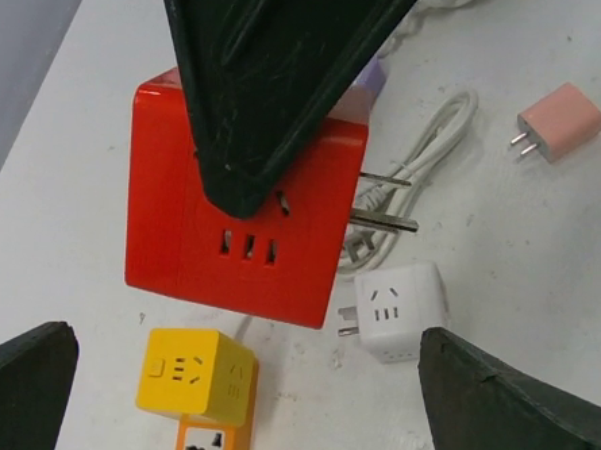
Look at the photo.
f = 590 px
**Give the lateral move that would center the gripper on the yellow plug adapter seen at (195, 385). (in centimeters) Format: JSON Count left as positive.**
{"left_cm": 4.4}

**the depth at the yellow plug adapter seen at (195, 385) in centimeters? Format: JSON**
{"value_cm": 39.5}

